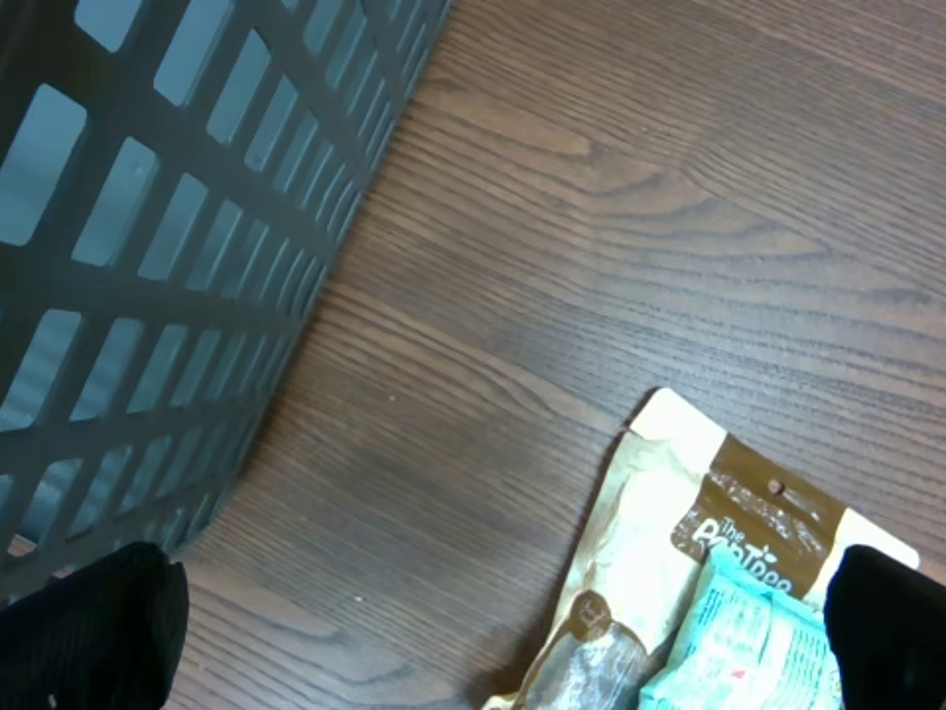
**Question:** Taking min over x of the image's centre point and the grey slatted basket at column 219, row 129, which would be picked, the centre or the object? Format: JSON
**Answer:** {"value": "the object"}

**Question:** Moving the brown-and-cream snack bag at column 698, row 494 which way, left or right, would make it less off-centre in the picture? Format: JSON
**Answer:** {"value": "left"}

